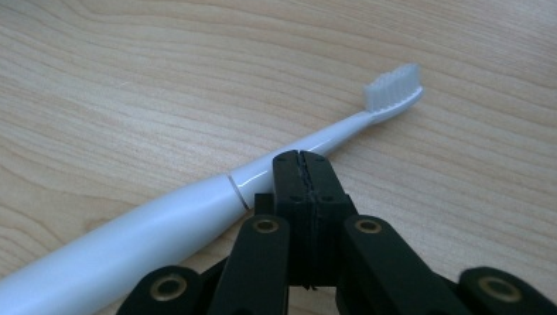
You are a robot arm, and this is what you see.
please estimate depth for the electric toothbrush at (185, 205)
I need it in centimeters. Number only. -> 10.6
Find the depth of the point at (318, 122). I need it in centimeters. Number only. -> 13.2
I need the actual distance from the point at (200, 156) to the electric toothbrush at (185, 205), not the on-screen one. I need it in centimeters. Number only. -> 2.8
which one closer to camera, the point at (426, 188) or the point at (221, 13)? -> point at (426, 188)
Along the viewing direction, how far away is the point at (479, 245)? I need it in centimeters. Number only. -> 11.6
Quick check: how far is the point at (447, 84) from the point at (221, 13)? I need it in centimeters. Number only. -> 11.1
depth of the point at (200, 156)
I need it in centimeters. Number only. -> 12.8
